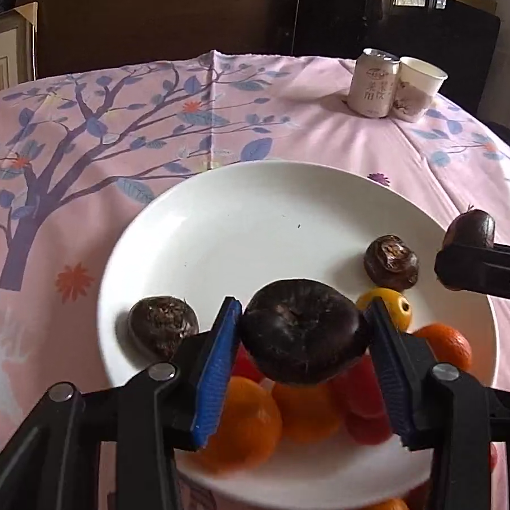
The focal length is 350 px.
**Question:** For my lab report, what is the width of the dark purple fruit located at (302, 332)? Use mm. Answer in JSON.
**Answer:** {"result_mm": 38}

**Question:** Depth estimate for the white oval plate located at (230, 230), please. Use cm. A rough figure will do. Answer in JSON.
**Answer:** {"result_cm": 26}

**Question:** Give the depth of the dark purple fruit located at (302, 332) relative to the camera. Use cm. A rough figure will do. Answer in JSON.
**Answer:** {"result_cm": 11}

